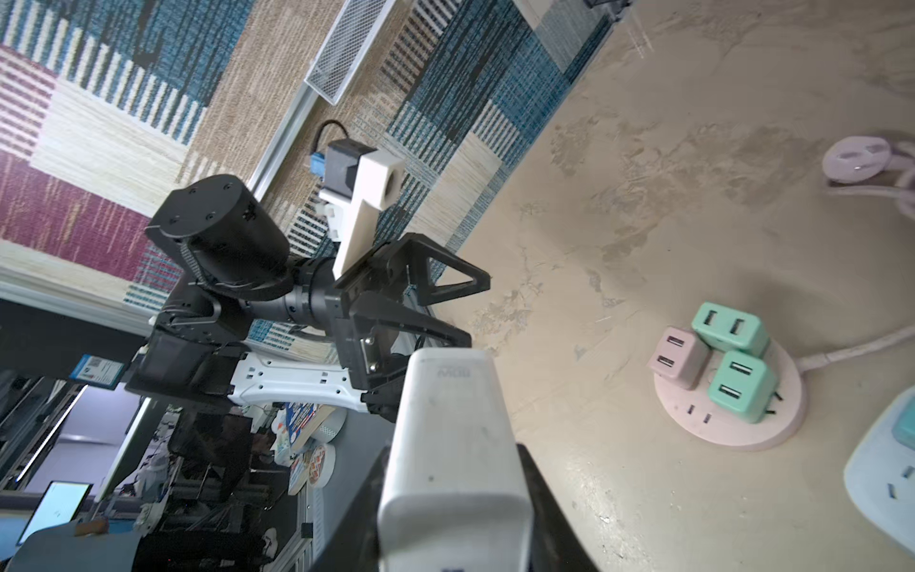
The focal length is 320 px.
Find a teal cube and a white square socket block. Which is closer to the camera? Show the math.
Teal cube: pixel (745, 384), depth: about 23.0 cm
White square socket block: pixel (681, 352), depth: about 26.6 cm
Compare the depths: 23.0 < 26.6
Answer: teal cube
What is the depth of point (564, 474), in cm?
37.4
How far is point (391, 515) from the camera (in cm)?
6.2
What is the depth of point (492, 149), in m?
0.72
